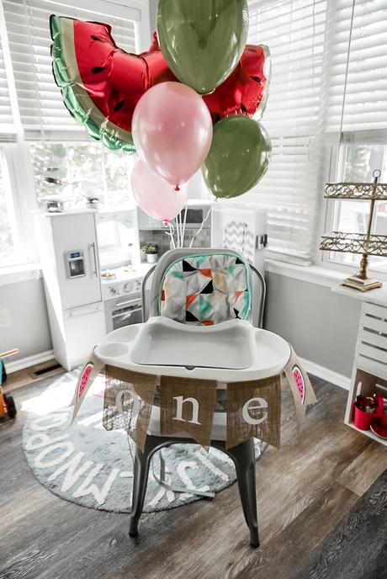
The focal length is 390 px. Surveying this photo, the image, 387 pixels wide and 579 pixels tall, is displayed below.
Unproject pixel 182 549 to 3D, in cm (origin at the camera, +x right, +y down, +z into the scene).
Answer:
(-4, 102, 152)

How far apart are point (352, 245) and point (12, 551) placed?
2.08 m

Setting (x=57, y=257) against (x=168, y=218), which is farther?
(x=57, y=257)

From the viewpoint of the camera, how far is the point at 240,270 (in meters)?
1.64

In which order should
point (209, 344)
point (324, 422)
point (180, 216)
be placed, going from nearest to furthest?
point (209, 344), point (324, 422), point (180, 216)

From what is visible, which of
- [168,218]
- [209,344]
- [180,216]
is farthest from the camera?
[180,216]

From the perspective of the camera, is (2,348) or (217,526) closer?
(217,526)

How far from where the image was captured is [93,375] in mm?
1222

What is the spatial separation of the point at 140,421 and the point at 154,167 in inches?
32.2

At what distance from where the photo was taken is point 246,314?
1.63 m

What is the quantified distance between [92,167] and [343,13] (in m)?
1.96

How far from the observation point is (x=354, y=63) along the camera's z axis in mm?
2199

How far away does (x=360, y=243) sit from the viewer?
6.81 feet

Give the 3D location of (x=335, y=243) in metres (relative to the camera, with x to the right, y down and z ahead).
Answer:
(0.78, -0.25, 2.13)

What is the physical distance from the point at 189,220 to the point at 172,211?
1.14 m

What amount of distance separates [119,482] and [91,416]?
22.8 inches

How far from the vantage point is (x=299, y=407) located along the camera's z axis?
120 cm

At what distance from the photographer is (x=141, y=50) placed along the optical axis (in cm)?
310

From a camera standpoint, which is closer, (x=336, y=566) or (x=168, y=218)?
(x=336, y=566)

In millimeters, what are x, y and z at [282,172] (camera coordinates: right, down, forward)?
(626, -822, 2738)

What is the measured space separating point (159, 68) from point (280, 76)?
4.92 ft

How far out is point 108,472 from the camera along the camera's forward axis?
6.19 ft

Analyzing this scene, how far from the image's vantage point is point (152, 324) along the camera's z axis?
1.49 meters
